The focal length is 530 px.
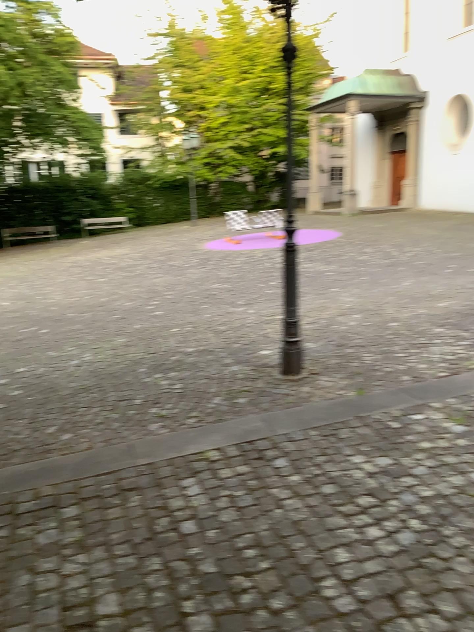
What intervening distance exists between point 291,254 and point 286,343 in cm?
76

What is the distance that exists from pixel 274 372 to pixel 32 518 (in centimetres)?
250

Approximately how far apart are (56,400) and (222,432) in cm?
175

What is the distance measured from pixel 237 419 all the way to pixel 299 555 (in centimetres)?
152

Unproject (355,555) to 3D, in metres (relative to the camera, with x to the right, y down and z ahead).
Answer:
(0.48, 0.98, 2.14)

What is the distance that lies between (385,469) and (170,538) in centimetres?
117

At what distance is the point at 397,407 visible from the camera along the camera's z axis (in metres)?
3.54

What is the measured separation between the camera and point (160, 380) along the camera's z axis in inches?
185

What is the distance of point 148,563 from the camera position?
2197mm

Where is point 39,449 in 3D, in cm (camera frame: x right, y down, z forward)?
(-136, 93, 362)

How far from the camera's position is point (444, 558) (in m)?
2.10

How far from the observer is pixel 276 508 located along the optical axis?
250cm

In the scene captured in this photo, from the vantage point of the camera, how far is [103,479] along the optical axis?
288 cm

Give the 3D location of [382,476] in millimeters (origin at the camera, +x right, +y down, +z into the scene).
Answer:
(743, 833, 2701)

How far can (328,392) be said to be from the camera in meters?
4.02

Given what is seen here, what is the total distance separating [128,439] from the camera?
3604mm

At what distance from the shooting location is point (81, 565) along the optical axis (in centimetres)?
221

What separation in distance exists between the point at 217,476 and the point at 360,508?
78 centimetres
